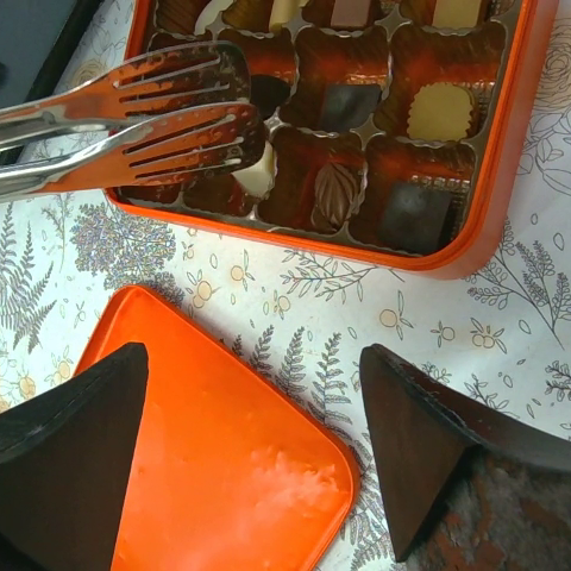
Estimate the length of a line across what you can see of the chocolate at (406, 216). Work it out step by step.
Real size: about 2.5 cm
Edge pixels: (385, 211), (444, 225)
Apparent size = sqrt((444 - 385)^2 + (225 - 211)^2) = 61 px
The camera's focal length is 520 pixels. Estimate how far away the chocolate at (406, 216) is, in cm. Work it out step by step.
Distance = focal length * real size / apparent size = 520 * 2.5 / 61 = 21.3 cm
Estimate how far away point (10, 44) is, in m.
0.411
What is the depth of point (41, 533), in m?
0.077
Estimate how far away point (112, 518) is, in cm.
11.4
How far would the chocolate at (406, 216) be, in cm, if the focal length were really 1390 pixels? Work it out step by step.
Distance = focal length * real size / apparent size = 1390 * 2.5 / 61 = 57.0 cm
